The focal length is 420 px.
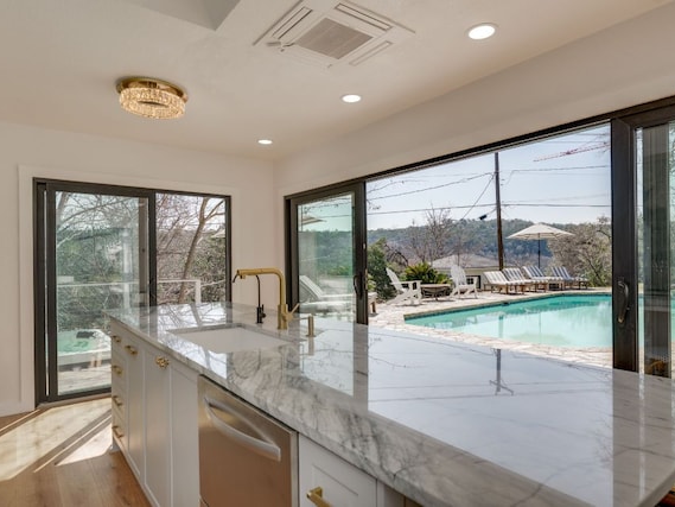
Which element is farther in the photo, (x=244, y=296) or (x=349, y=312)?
(x=244, y=296)

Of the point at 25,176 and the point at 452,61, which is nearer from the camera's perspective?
the point at 452,61

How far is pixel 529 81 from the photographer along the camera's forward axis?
96.6 inches

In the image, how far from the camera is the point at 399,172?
347 centimetres

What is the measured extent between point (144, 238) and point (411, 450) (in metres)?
4.04

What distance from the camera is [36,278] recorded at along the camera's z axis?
142 inches

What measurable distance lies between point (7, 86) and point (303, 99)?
190 centimetres

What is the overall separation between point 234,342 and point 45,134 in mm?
2838

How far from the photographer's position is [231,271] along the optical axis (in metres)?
4.66

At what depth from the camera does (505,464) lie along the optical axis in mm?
662

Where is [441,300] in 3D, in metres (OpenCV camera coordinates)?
(2.29, 1.04, 9.14)

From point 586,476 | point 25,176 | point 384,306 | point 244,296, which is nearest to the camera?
point 586,476

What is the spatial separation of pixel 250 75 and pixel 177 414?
1996 mm

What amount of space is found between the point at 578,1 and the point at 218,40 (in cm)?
175

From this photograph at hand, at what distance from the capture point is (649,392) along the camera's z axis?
101cm

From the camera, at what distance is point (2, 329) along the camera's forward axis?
3.50 metres

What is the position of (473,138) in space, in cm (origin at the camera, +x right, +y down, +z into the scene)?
(90, -76, 276)

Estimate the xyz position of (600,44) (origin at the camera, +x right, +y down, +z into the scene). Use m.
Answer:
(1.36, -1.08, 2.13)

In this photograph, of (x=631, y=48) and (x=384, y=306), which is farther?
(x=384, y=306)

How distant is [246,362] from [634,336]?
1.93 meters

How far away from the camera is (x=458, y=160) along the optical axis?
3.11 metres

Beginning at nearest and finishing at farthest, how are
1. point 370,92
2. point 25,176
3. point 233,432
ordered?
point 233,432, point 370,92, point 25,176

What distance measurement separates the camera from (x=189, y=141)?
4135 millimetres
